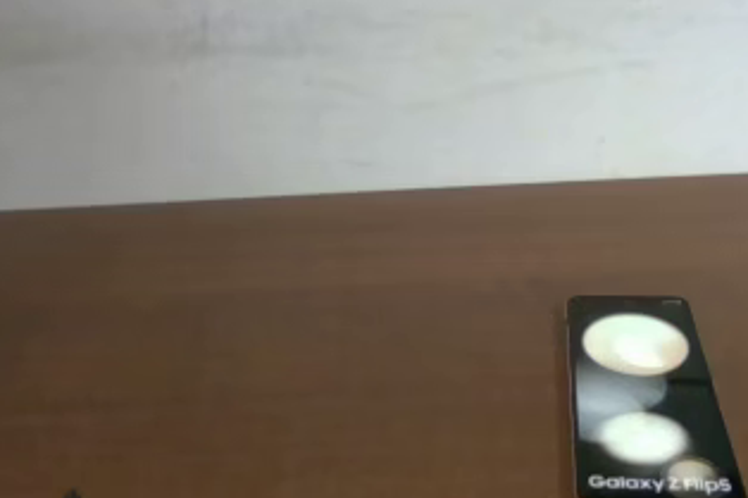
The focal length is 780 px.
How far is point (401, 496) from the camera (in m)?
0.336
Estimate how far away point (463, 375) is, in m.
0.411
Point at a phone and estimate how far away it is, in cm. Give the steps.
Location: (653, 456)
Opposite edges: (573, 413), (718, 405)
Apparent size = √((718 − 573)² + (413 − 405)²) = 145 px
Real size ≈ 7.0 cm
Depth = focal length × real size / apparent size = 780 × 7.0 / 145 = 37.7 cm
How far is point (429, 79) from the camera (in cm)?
58.0
